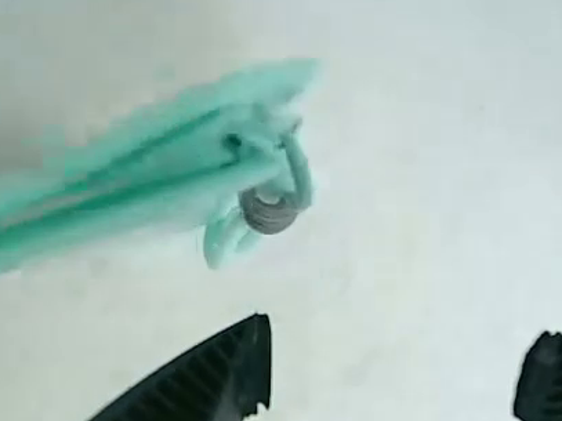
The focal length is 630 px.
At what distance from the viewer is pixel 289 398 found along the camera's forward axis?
29.4 centimetres

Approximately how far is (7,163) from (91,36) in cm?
7.0

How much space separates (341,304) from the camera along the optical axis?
1.001ft

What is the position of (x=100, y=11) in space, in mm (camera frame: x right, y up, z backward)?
(-84, 92, -295)

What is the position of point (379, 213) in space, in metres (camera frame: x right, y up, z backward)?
(0.049, -0.001, -0.314)

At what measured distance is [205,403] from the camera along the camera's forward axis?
107mm

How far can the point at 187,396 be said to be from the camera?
0.108m

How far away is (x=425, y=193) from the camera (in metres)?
0.321

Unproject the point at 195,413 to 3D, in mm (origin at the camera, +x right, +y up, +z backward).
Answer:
(-14, -34, -104)

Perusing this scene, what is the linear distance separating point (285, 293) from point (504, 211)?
12.5 cm

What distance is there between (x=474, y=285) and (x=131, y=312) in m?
0.172

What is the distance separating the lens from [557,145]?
1.111ft

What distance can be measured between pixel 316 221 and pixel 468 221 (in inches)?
3.21

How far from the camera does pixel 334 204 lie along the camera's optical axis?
309 mm

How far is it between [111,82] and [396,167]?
0.475 ft

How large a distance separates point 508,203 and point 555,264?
0.041m

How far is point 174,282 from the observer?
0.290 metres

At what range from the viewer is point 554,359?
0.358 feet
